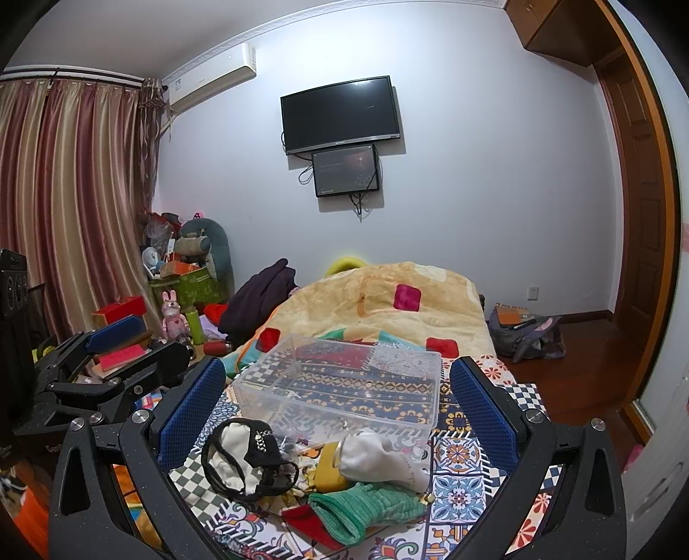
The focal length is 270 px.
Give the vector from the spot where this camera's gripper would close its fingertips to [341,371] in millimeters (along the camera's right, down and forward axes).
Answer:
(8, 116, 332)

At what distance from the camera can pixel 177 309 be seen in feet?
3.678

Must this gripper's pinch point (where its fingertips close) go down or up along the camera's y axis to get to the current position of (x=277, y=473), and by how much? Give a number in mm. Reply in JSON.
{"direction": "down", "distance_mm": 140}

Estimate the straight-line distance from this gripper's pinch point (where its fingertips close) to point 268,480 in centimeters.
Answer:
16.5

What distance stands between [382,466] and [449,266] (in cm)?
157.3

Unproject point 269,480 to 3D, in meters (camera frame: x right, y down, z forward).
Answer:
(-0.061, 0.177, 0.189)

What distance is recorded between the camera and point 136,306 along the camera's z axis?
3.452 feet

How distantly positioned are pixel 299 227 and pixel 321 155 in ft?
1.663

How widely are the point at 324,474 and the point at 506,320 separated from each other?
4.726ft

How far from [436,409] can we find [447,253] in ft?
4.821

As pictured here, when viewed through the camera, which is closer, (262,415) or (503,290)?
(262,415)

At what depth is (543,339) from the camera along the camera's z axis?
1134 mm

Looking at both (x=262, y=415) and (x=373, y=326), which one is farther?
(x=373, y=326)

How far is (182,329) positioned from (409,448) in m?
1.194

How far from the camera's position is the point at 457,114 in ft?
4.179

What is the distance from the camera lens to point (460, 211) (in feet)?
4.802

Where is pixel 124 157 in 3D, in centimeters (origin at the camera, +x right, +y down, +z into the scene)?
(-169.0, -101.8, 142.4)

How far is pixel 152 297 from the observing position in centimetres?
162.4

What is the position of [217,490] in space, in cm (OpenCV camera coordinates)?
(-13.4, 22.9, 21.0)

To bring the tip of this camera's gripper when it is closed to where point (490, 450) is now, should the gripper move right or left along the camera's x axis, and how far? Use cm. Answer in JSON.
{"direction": "right", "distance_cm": 5.1}

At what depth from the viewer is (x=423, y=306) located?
2.686 ft

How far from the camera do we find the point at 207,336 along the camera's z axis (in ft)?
3.744

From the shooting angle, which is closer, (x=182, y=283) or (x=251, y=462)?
(x=251, y=462)

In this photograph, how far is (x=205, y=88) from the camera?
1.483 meters

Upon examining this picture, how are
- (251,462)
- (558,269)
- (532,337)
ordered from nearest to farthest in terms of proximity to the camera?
(251,462) < (532,337) < (558,269)

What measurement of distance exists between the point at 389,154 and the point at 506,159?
75.7cm

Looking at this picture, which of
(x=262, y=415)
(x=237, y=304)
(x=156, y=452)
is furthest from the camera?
(x=237, y=304)
